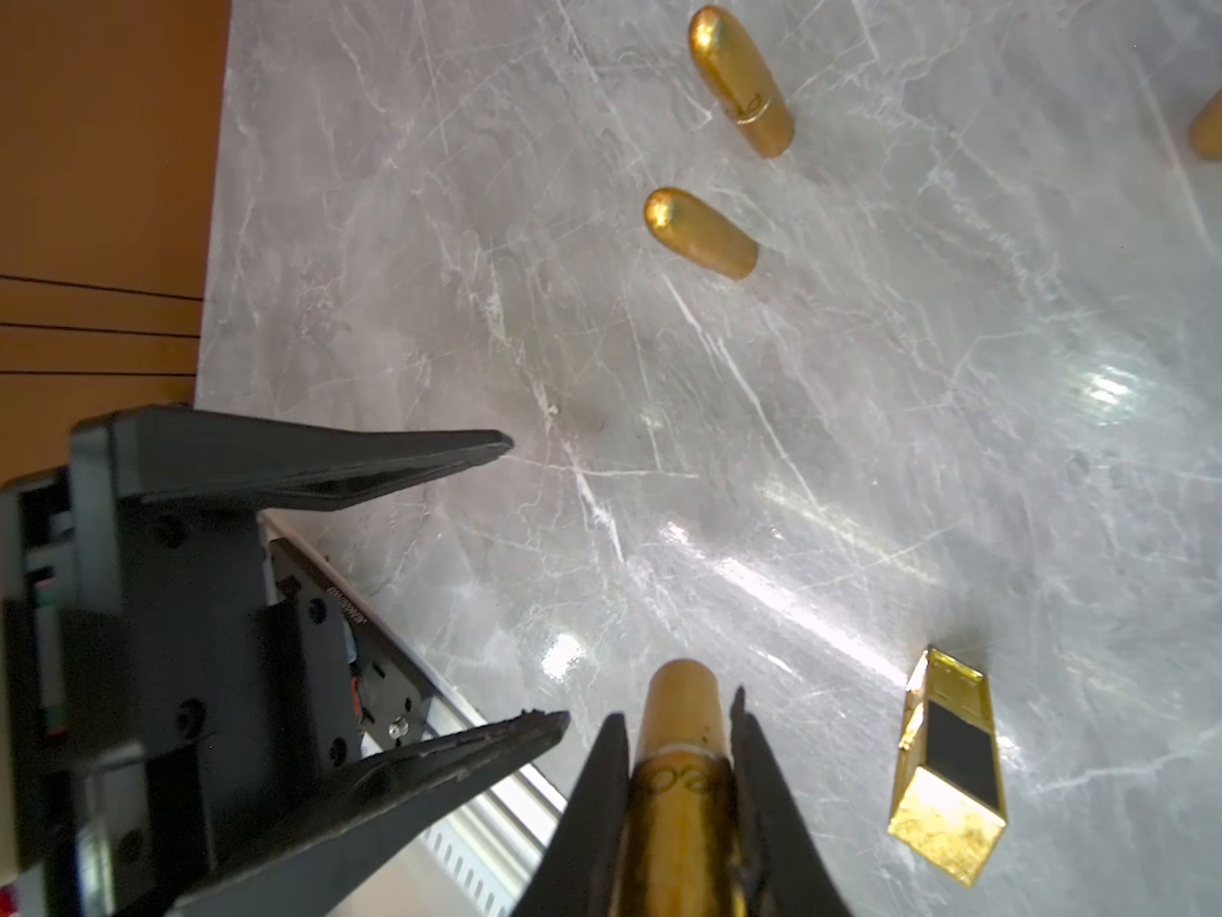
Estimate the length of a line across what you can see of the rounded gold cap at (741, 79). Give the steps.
Physical size ≈ 2.0 cm
Edges: (716, 96), (766, 65)
Size in the image = √((766 - 716)² + (96 - 65)²) = 59 px
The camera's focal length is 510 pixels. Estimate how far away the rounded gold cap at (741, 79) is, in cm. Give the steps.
Depth = focal length · physical size / size in the image = 510 · 2.0 / 59 = 17.3 cm
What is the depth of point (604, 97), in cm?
25.3
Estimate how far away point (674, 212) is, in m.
0.165
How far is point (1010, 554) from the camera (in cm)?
19.0
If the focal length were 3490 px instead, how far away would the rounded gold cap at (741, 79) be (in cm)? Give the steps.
Depth = focal length · physical size / size in the image = 3490 · 2.0 / 59 = 118.3 cm
